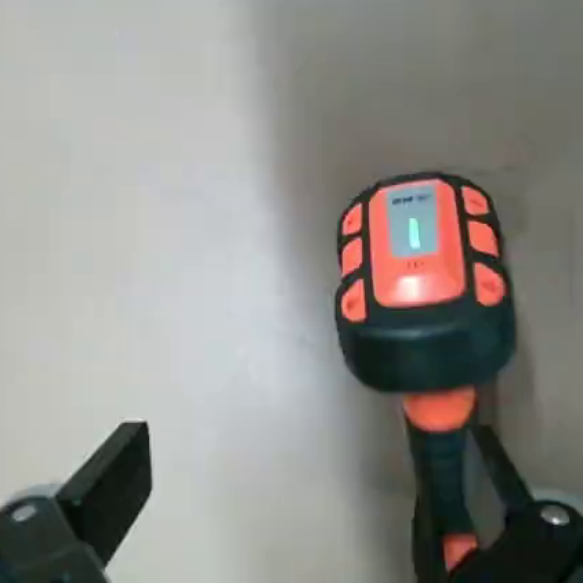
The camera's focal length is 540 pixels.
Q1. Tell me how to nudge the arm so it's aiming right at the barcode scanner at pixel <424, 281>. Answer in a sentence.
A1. The lateral and vertical move bringing the gripper in line with the barcode scanner at pixel <424, 281> is 3.8 centimeters right and 3.8 centimeters up.

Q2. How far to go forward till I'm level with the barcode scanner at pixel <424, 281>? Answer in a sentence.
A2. Counting only the direction the gripper points, the barcode scanner at pixel <424, 281> is ahead of the jaw tips by 4.2 centimeters.

